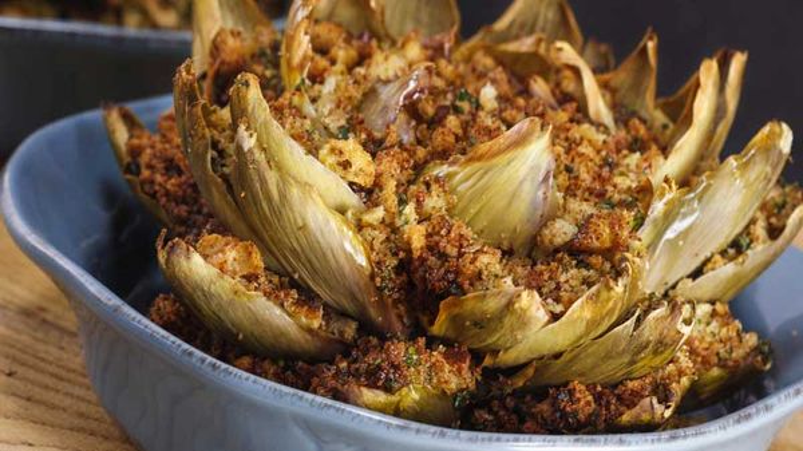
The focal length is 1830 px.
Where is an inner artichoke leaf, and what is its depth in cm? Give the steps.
Position in the image: (307, 237)
Endpoints: (237, 130), (392, 331)
Apparent size = √((392 - 237)² + (331 - 130)²) = 254 px
Physical size ≈ 4.2 cm
Depth = focal length · physical size / apparent size = 1830 · 4.2 / 254 = 30.3 cm
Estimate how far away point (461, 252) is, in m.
0.303
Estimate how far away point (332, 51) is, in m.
0.346
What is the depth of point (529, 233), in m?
0.310
